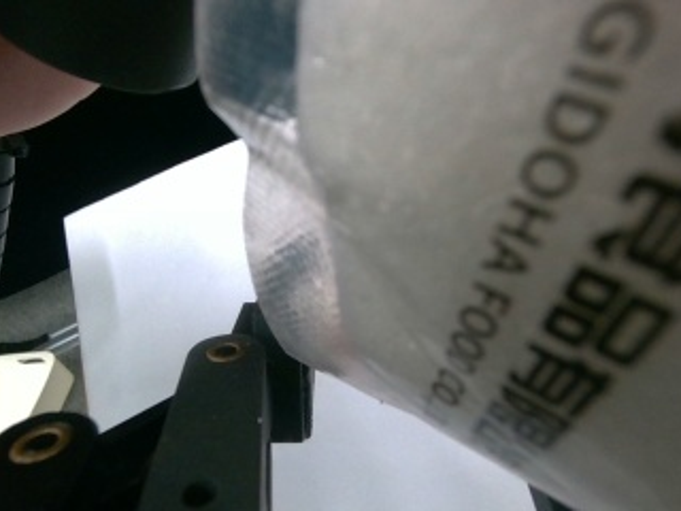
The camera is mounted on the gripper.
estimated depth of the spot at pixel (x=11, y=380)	106.0 centimeters.
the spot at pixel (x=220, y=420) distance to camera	6.7 centimeters.
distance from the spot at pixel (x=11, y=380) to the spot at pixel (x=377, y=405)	116.5 centimeters.
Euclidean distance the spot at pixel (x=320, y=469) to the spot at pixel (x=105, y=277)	21.1 centimeters.
